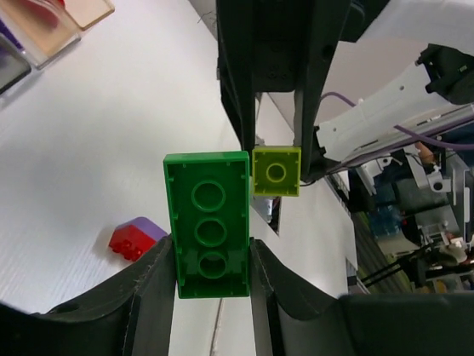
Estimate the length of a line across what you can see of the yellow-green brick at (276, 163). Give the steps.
True size ≈ 3.4 cm
Edges: (276, 146), (276, 195)
Size in pixels = 195 − 146 = 49 px
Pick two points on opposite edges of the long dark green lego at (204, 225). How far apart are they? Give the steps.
True size ≈ 3.2 cm
Edges: (171, 227), (248, 223)
Size in pixels = √((248 − 171)² + (227 − 223)²) = 77 px
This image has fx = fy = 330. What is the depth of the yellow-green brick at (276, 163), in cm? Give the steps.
Depth = focal length × true size / size in pixels = 330 × 3.4 / 49 = 22.9 cm
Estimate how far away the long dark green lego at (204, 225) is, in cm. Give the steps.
Depth = focal length × true size / size in pixels = 330 × 3.2 / 77 = 13.7 cm
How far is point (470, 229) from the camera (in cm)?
74.9
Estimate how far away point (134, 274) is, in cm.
10.1
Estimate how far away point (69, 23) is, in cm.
33.6
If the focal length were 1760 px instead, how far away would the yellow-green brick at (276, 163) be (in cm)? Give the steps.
Depth = focal length × true size / size in pixels = 1760 × 3.4 / 49 = 122.1 cm
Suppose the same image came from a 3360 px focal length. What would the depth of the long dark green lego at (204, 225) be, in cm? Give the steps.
Depth = focal length × true size / size in pixels = 3360 × 3.2 / 77 = 139.6 cm
